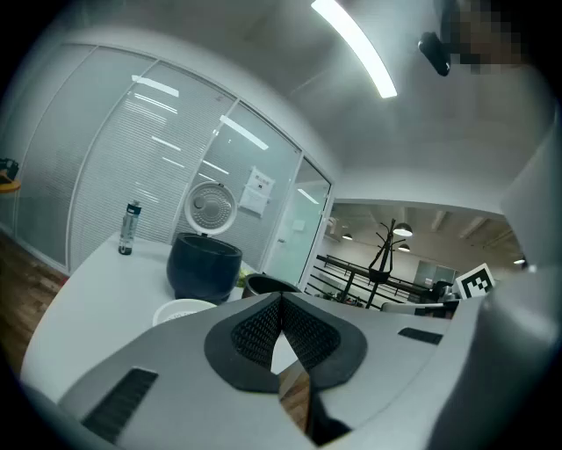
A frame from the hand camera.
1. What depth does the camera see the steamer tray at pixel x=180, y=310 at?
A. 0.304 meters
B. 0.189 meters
A
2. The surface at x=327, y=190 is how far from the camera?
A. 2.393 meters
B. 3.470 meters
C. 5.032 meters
A
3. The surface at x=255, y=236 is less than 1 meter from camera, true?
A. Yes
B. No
B
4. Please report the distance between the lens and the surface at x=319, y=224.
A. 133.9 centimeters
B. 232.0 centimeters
B
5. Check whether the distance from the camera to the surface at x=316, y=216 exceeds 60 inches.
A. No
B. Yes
B
